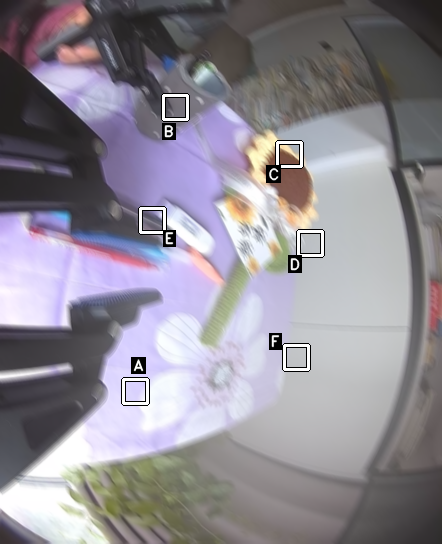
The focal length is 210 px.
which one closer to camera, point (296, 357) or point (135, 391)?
point (135, 391)
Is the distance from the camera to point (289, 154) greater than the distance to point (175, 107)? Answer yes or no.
yes
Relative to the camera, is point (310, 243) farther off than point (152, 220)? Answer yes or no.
yes
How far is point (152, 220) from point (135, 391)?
about 18.2 centimeters
